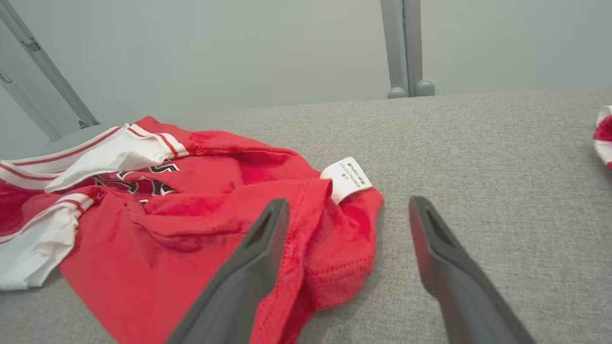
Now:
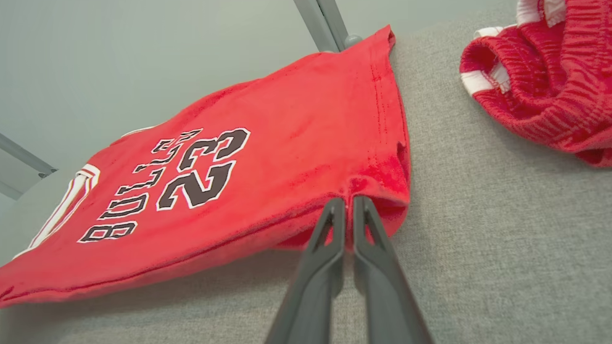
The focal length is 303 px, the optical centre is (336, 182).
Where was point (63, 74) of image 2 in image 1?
[143, 38]
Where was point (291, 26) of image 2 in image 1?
[372, 56]
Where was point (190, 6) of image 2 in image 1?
[287, 12]
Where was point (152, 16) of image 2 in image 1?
[247, 11]
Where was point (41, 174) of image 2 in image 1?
[81, 122]
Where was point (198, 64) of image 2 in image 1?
[273, 65]
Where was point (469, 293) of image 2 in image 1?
out of view
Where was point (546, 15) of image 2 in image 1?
out of view
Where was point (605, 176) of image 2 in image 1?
out of view
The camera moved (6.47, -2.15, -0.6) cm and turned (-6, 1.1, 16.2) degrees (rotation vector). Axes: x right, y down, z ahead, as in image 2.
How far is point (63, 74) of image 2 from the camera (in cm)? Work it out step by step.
Match in image 1: (143, 38)
Lens distortion: too large to triangulate
Depth by eye ~ 65.7 cm
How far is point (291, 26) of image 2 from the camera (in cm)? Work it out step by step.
Match in image 1: (372, 56)
Lens distortion: small
With the camera's turn undone = (372, 56) rotated by (6, -1.1, -16.2) degrees = (325, 13)
Disparity in x = 325 - 291 = 34 px
Pixels from centre = 325 - 336 = -11 px
Depth = (focal length * move right - pixels from centre * move ahead) / disparity = (303 * 6.47 - (-11) * (-0.6)) / 34 = (1960.41 - 6.6) / 34 = 1953.81 / 34 = 57.5 cm
